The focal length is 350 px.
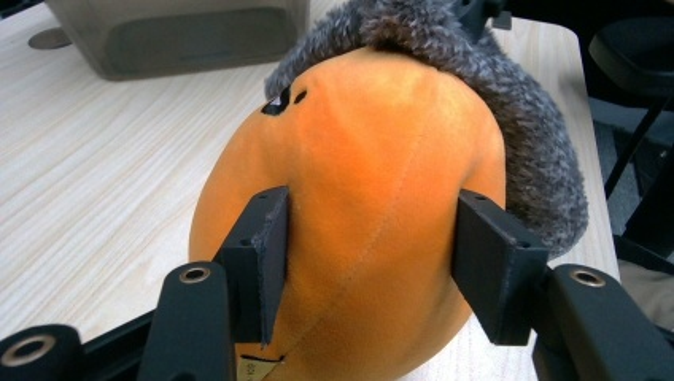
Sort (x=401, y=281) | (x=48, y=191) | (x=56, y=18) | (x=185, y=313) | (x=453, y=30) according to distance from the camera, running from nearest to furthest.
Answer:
(x=185, y=313) < (x=401, y=281) < (x=453, y=30) < (x=48, y=191) < (x=56, y=18)

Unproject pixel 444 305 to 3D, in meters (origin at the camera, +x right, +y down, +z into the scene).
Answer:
(0.029, 0.031, 0.094)

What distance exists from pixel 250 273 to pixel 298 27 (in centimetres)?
30.1

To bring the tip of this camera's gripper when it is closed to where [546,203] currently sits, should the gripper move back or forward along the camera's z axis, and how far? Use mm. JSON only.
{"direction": "forward", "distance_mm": 34}

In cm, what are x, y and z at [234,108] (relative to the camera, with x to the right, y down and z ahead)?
(-8.5, -6.8, 28.6)

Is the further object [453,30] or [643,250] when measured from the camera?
[643,250]

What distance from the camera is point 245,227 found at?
2.83 inches

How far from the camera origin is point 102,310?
178mm

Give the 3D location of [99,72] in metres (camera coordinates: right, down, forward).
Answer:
(-0.207, -0.104, 0.298)

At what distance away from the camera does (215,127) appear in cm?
27.1

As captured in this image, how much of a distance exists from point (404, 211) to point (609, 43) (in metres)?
0.301

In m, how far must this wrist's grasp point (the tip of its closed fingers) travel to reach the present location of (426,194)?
0.034

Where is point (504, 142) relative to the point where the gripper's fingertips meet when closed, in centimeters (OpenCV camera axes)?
(5.8, -2.7, 2.5)

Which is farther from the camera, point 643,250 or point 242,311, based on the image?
point 643,250

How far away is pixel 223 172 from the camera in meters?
0.110

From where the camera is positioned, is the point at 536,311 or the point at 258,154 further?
the point at 258,154

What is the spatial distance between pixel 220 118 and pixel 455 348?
0.762ft

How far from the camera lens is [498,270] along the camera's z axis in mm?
69

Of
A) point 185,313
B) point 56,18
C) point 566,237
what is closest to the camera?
point 185,313

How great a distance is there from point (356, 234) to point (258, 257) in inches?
0.97

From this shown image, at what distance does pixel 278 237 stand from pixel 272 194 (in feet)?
0.044

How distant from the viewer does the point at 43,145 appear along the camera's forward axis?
0.253m

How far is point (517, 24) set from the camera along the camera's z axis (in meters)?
0.402

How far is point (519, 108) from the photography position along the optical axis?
12.8 cm

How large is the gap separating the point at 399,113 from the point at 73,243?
213 mm

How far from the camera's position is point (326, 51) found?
0.469 feet

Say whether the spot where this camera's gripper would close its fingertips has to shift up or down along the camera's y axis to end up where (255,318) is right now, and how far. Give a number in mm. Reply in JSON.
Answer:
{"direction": "down", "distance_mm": 18}
